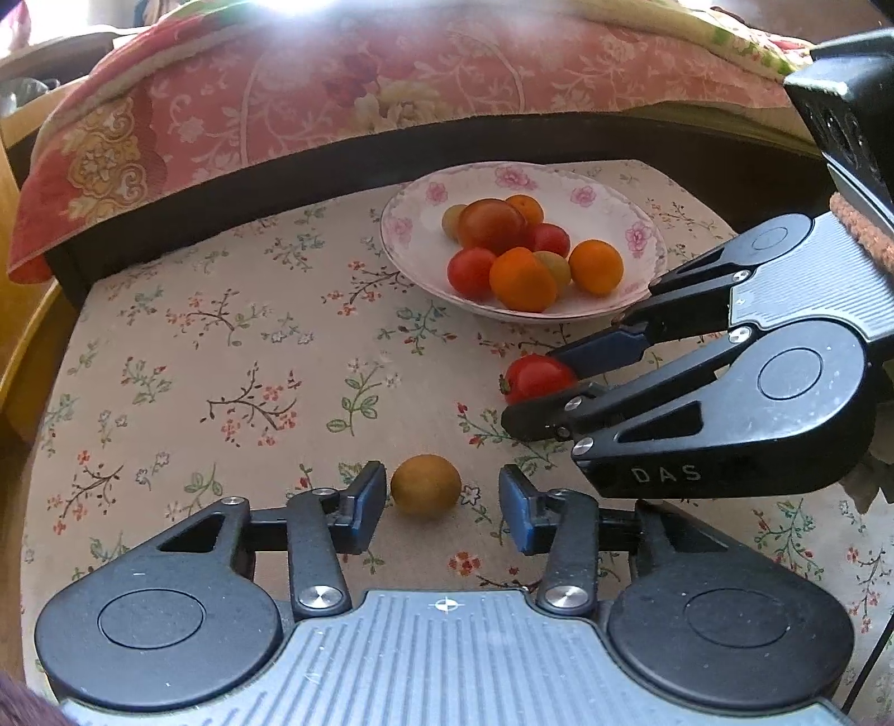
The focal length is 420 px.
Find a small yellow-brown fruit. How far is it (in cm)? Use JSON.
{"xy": [426, 485], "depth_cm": 15.5}
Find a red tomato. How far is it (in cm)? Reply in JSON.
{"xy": [532, 376], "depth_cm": 18.1}
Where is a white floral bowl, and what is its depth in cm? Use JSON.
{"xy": [575, 203], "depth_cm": 29.4}
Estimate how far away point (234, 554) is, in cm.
6.6
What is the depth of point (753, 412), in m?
0.076
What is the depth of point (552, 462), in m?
0.183
